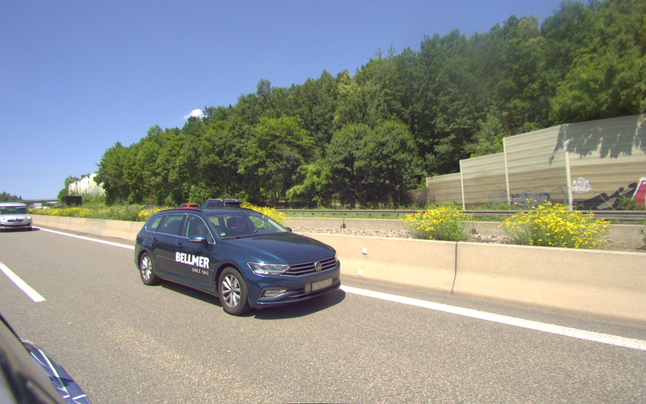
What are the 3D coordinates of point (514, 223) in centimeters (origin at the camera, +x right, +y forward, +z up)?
(394, 675, -43)

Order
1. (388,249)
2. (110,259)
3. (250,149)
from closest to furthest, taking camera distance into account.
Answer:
(388,249) → (110,259) → (250,149)

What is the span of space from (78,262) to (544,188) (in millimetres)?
25338

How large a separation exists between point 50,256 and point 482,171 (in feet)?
87.8

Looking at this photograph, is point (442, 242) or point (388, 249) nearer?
point (442, 242)

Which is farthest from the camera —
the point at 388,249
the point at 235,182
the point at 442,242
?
the point at 235,182

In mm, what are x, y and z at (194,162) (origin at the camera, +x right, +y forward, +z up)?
(-21210, 57566, 6375)

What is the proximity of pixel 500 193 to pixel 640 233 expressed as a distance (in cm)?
2123

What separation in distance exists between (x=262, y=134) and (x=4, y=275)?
34945 mm

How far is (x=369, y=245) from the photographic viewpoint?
6.59 meters

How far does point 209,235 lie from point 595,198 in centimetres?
2331

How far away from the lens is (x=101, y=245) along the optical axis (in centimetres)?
1339

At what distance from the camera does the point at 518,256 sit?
488 centimetres

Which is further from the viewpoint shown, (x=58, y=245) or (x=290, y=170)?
(x=290, y=170)

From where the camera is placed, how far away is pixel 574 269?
4455mm

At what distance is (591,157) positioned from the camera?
2008 centimetres

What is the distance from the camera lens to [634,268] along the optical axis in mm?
4086

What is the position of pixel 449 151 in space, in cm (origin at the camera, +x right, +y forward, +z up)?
(1523, 3884, 558)

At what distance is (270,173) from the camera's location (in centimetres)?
3997

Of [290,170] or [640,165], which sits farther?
[290,170]

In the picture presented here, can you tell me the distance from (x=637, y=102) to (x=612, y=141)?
7.50 ft

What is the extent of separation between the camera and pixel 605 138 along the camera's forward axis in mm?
19625

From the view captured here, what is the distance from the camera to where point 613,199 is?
19.5 metres
